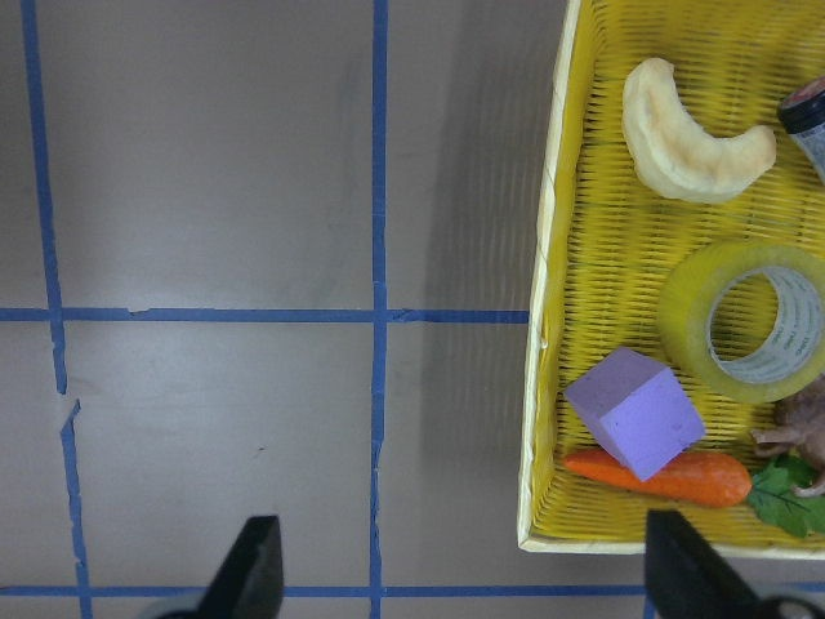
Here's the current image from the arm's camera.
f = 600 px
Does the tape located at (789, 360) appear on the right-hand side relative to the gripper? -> yes
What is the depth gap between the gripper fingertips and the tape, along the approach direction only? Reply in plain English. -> 268 millimeters from the fingertips.
